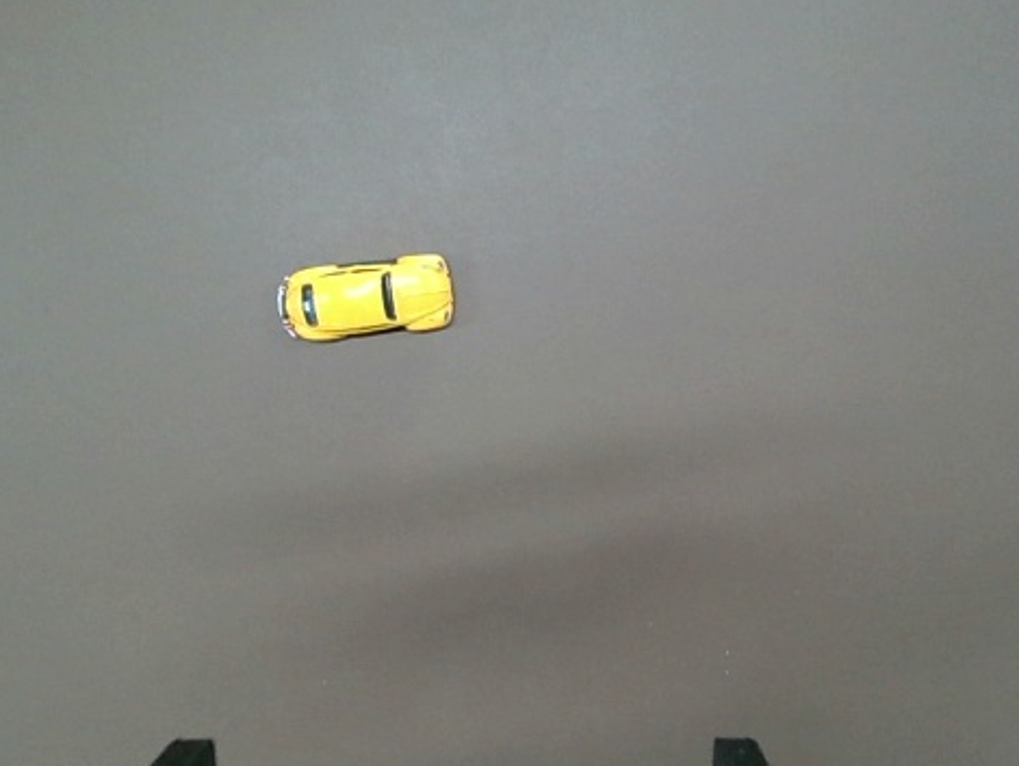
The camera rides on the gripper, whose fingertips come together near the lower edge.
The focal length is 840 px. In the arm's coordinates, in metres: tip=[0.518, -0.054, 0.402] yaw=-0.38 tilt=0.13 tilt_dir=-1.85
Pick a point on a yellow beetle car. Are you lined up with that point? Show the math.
Yellow beetle car: pixel (343, 300)
Going straight down, the gripper lands at: (496, 394)
Gap right in the picture ≈ -0.093 m
Gap up in the picture ≈ 0.066 m
Picture right, in the arm's axes = (cos(yaw), sin(yaw)) = (cos(-0.38), sin(-0.38)) = (0.929, -0.371)
Picture up, in the arm's axes = (-sin(yaw), cos(yaw)) = (0.371, 0.929)
Move = gap right * picture right + gap up * picture up = -0.093 * (0.929, -0.371) + 0.066 * (0.371, 0.929) = (-0.062, 0.096) m
Goal = tip + move = (0.518, -0.054) + (-0.062, 0.096) = (0.456, 0.042) m
Distance to move = sqrt((-0.062)^2 + 0.096^2) = 0.114 m
Lined up (within 0.02 m)? 0.114 >= 0.02, so no
